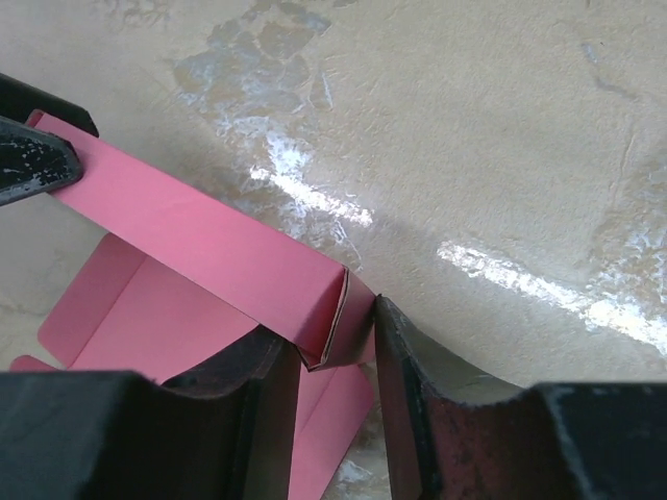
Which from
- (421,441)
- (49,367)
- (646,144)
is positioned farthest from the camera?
(49,367)

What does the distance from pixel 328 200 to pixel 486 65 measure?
91 millimetres

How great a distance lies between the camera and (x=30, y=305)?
23.2 centimetres

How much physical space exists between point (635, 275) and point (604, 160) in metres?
0.046

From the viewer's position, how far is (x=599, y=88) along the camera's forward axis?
0.165 m

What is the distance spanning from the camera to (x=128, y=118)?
0.231 m

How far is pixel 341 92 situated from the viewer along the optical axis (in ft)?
0.644

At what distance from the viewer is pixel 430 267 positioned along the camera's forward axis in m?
0.173

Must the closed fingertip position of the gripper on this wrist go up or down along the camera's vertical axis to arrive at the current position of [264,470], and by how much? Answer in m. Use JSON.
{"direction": "down", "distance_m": 0.021}

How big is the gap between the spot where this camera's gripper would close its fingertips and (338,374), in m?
0.043

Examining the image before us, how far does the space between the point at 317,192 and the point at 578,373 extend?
131 mm

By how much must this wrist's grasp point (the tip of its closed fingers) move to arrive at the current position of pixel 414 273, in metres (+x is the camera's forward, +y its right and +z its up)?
(0.026, 0.032, 0.011)

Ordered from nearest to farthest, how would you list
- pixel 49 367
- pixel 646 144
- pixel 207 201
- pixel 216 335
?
pixel 207 201, pixel 646 144, pixel 216 335, pixel 49 367

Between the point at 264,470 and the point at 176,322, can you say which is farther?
the point at 176,322

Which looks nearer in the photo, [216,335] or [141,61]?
[216,335]

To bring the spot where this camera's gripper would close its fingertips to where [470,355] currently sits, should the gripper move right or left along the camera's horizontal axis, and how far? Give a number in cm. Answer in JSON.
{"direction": "right", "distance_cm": 5.3}

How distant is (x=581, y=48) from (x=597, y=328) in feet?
0.377

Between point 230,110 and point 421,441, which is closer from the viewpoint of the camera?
point 421,441

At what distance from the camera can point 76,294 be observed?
0.720 feet

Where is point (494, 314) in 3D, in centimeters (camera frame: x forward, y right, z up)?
(16.4, 6.1, -2.3)

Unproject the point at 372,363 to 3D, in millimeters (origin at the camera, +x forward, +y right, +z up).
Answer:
(175, 13, -45)

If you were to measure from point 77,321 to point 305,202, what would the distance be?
13.9cm

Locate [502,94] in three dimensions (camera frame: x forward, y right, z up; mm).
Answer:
(175, 69, 70)

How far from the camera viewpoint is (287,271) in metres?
0.109

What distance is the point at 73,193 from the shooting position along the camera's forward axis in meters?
0.126

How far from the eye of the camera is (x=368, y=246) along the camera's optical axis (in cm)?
18.2

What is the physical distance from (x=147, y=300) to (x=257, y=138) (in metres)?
0.100
